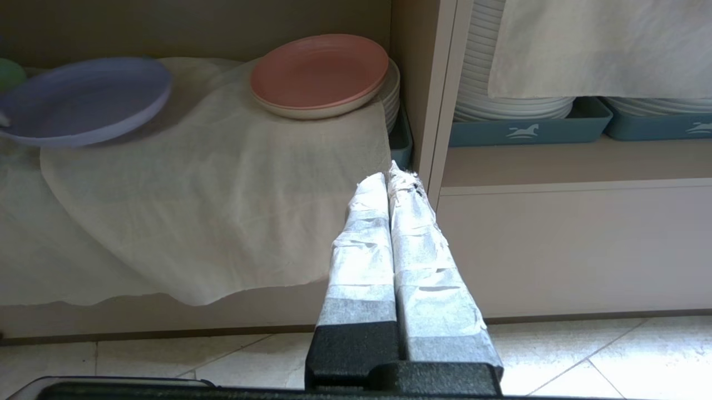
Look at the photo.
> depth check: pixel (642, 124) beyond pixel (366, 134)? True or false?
True
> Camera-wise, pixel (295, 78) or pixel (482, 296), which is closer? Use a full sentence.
Pixel (295, 78) and pixel (482, 296) differ in depth, and the closer of them is pixel (295, 78).
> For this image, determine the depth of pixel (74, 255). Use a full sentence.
The image puts pixel (74, 255) at a depth of 19.6 inches.
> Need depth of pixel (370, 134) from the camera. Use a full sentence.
Pixel (370, 134) has a depth from the camera of 17.4 inches.
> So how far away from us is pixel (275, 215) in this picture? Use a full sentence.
Seen from the camera, pixel (275, 215) lies at a depth of 18.5 inches.
